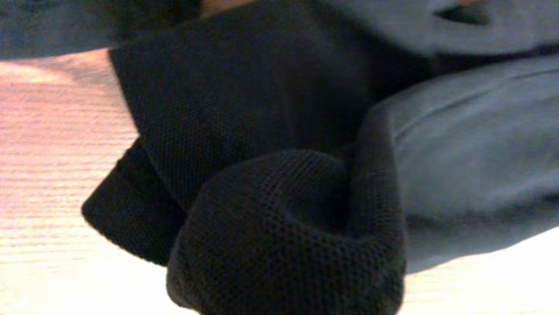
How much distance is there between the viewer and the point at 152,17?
4.68 inches

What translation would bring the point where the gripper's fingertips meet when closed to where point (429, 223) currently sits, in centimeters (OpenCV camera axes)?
(9.6, 0.9, 8.8)

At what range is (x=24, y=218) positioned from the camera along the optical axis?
13.8cm

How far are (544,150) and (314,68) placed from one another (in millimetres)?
174

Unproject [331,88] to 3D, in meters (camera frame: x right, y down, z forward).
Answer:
(0.025, -0.034, 0.142)

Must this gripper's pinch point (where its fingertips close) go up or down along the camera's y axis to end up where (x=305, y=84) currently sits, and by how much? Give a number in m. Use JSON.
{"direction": "up", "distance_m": 0.069}

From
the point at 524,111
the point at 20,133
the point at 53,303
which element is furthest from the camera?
the point at 524,111

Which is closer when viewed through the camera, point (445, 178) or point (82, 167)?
point (82, 167)

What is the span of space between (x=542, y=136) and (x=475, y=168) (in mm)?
53

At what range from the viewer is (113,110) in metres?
0.13

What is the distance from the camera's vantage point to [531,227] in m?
0.20

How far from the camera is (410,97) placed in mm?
145

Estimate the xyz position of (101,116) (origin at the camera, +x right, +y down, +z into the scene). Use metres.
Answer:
(-0.085, -0.019, 0.132)

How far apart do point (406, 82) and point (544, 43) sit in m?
0.09

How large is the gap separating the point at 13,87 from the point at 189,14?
8.3 cm

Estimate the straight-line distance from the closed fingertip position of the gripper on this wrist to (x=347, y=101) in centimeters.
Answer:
8.7

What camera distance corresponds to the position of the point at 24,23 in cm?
10.7

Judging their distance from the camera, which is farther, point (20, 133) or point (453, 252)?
point (453, 252)

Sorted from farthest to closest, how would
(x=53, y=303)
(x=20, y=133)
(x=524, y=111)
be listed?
(x=524, y=111), (x=53, y=303), (x=20, y=133)

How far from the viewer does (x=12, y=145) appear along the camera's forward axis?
0.13 metres

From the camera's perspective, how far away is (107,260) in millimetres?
152

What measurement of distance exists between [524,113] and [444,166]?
0.06 metres

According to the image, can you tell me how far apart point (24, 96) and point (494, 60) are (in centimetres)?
24.1

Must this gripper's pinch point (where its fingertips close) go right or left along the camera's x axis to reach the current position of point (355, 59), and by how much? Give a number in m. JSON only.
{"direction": "right", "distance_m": 0.038}

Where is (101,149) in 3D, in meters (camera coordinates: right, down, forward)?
(-0.087, -0.004, 0.136)

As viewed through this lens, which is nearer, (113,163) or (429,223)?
(113,163)

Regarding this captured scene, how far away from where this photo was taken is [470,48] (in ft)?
0.51
